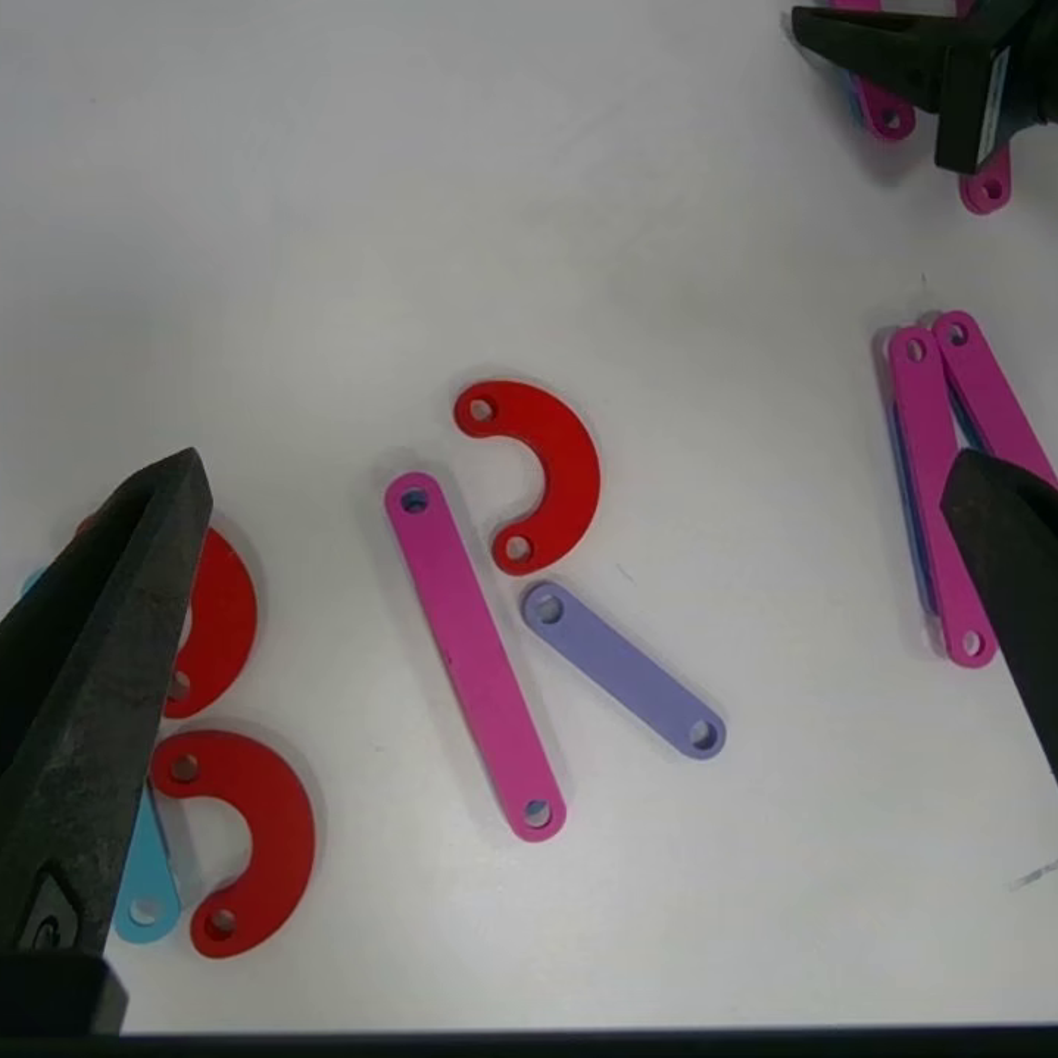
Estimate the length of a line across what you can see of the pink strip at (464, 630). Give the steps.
Physical size ≈ 13.2 cm
Endpoints: (404, 474), (544, 839)
Size in pixels = √((544 - 404)² + (839 - 474)²) = 391 px
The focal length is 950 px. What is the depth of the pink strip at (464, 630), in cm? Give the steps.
Distance = focal length × physical size / size in pixels = 950 × 13.2 / 391 = 32.1 cm
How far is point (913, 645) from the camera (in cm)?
35.8
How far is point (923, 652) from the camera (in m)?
0.36
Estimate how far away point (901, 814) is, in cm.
35.0
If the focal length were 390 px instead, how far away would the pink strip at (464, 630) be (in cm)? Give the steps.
Distance = focal length × physical size / size in pixels = 390 × 13.2 / 391 = 13.2 cm
